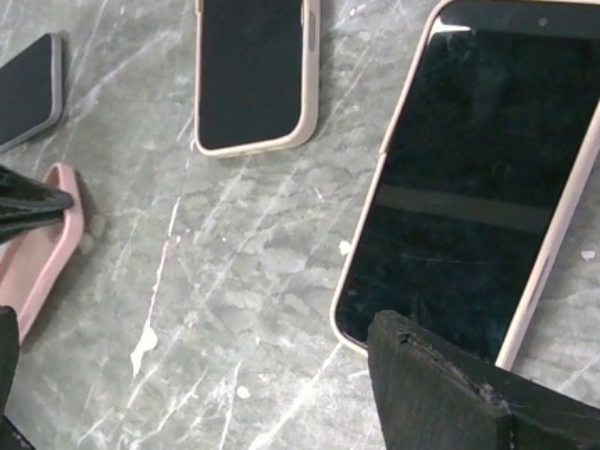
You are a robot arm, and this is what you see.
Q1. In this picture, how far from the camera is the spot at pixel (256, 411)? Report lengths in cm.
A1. 30.3 centimetres

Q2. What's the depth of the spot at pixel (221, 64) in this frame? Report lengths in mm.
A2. 321 millimetres

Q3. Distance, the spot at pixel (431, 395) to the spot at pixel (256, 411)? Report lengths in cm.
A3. 21.0 centimetres

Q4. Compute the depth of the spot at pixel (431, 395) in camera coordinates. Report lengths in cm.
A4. 10.8 centimetres

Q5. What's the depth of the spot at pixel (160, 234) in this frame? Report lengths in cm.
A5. 35.6 centimetres

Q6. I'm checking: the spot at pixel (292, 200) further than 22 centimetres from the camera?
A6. Yes

